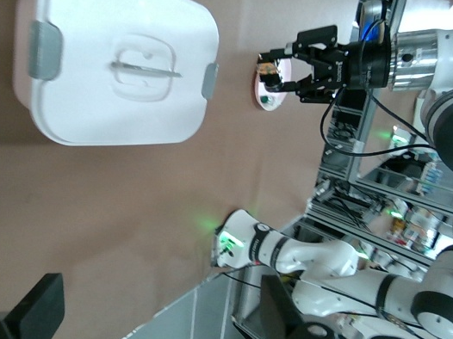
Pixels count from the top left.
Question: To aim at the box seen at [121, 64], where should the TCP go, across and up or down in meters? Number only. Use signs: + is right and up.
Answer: -0.077, 0.179

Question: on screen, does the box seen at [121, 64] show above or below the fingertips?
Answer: above

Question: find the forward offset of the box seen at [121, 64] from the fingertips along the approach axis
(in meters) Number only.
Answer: 0.322

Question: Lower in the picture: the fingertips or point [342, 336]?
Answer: point [342, 336]

